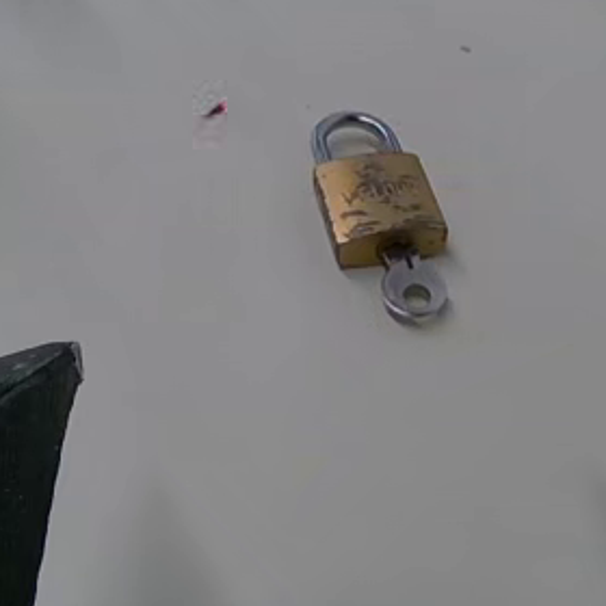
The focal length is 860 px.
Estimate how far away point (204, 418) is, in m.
0.15
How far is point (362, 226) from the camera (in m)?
0.18
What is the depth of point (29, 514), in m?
0.09
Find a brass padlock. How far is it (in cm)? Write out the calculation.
Location: (379, 211)
Opposite edges: (330, 231), (436, 200)
Apparent size = sqrt((436 - 330)**2 + (231 - 200)**2) = 110 px
Actual size ~ 2.4 cm
Distance from the camera = focal length * actual size / apparent size = 860 * 2.4 / 110 = 18.8 cm
